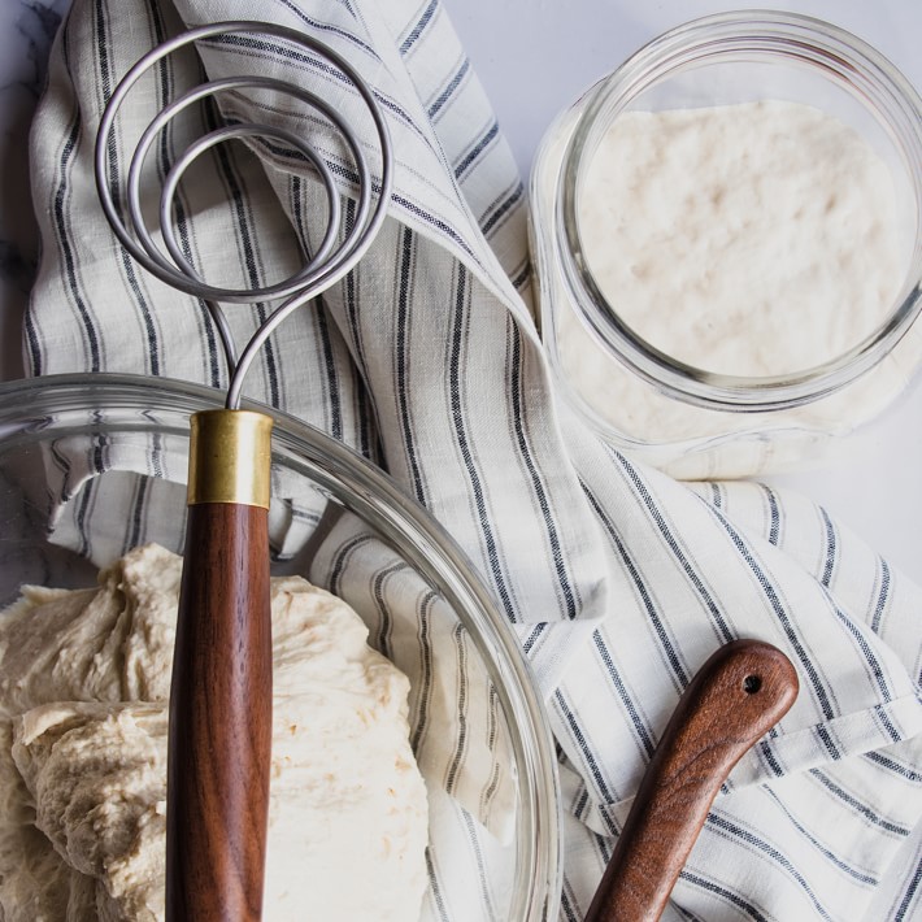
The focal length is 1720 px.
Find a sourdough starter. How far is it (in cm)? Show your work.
Position in the image: (734, 260)
Edge pixels: (573, 385), (874, 151)
Size in the image = √((874 - 573)² + (385 - 151)²) = 381 px
True size ≈ 11.0 cm
Depth = focal length · true size / size in the image = 1720 · 11.0 / 381 = 49.7 cm
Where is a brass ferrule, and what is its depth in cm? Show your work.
Position in the image: (230, 457)
Edge pixels: (227, 501), (233, 411)
Size in the image = √((233 - 227)² + (501 - 411)²) = 90 px
True size ≈ 2.2 cm
Depth = focal length · true size / size in the image = 1720 · 2.2 / 90 = 42.0 cm
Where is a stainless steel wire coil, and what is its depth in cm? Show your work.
Position in the image: (173, 257)
Edge pixels: (212, 24), (239, 401)
Size in the image = √((239 - 212)² + (401 - 24)²) = 378 px
True size ≈ 9.5 cm
Depth = focal length · true size / size in the image = 1720 · 9.5 / 378 = 43.2 cm
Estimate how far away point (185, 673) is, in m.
0.406
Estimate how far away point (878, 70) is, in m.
0.489
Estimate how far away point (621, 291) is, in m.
0.492
